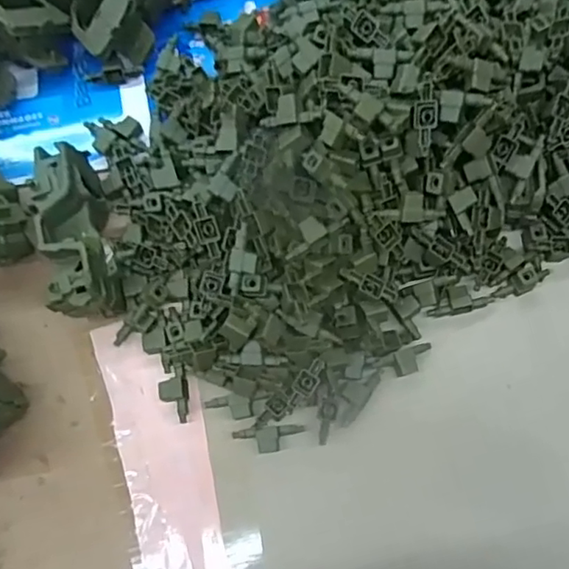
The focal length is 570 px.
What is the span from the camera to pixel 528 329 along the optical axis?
0.564 metres

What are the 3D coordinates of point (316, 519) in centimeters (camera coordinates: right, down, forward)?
(3.0, 22.4, 51.4)

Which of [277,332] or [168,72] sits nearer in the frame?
[277,332]

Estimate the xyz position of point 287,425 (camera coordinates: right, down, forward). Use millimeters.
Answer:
(4, 139, 546)

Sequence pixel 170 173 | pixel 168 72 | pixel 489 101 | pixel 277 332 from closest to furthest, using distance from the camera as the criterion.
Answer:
pixel 489 101 → pixel 277 332 → pixel 170 173 → pixel 168 72

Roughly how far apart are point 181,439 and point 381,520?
213 millimetres

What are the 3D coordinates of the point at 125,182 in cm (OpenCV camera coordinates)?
(-16.2, -10.0, 64.5)

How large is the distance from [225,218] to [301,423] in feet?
0.687

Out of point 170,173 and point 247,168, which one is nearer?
point 247,168

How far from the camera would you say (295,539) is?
1.680ft

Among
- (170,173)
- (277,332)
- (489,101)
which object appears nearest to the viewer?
(489,101)

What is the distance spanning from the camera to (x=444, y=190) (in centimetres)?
53.0

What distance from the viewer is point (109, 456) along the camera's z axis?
1.871 ft

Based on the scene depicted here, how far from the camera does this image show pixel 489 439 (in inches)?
21.32

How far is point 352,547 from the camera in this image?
1.676 ft

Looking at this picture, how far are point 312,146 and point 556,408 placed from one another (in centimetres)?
35.0

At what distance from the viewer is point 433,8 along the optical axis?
574mm

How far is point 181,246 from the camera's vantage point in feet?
1.865

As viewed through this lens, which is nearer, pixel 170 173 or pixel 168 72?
pixel 170 173

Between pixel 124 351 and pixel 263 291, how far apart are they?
158 mm

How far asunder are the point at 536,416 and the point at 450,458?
0.321 ft

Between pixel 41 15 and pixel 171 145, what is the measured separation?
0.199 metres

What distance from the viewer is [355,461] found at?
1.760ft
